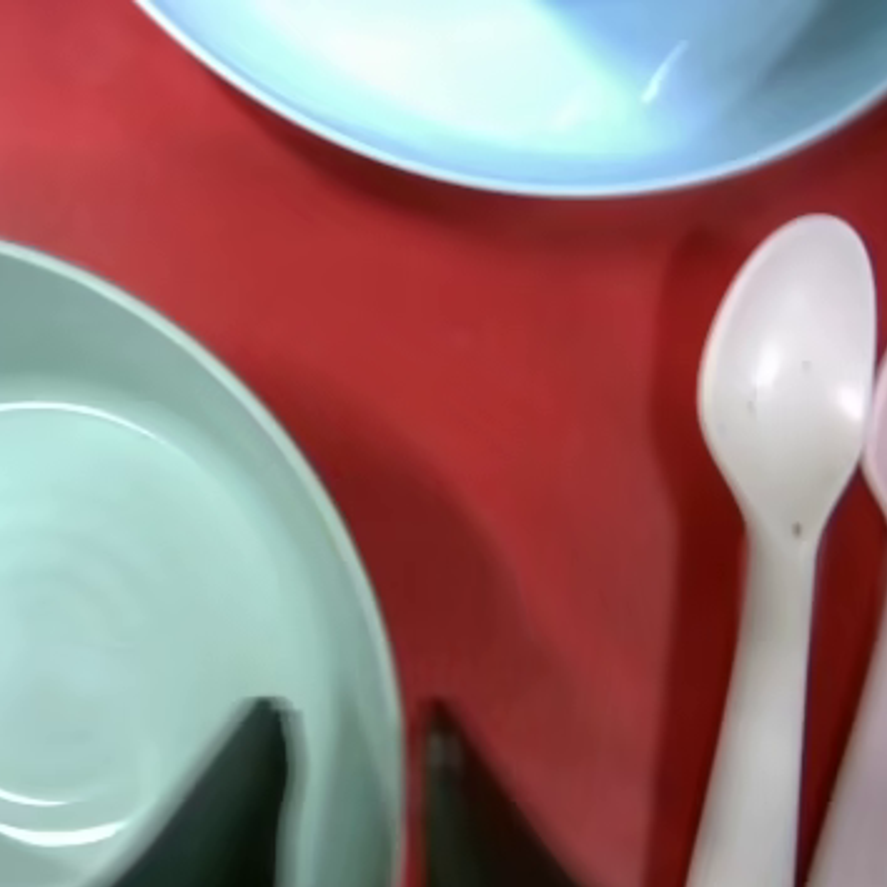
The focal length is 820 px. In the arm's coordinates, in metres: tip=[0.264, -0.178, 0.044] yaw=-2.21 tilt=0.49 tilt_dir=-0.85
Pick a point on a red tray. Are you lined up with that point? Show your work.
Red tray: at (459, 329)
Spot straight below the gripper: (331, 677)
Error right in the picture ≈ 0.025 m
Error up in the picture ≈ 0.057 m
Picture right, in the arm's axes = (cos(yaw), sin(yaw)) = (cos(-2.21), sin(-2.21)) = (-0.597, -0.803)
Picture up, in the arm's axes = (-sin(yaw), cos(yaw)) = (0.803, -0.597)
Move = error right · picture right + error up · picture up = 0.025 · (-0.597, -0.803) + 0.057 · (0.803, -0.597) = (0.031, -0.054) m
Target = tip + move = (0.264, -0.178) + (0.031, -0.054) = (0.295, -0.232) m
Distance to move = √(0.031² + (-0.054)²) = 0.062 m
Lined up (within 0.02 m)? 0.062 ≥ 0.02, so no
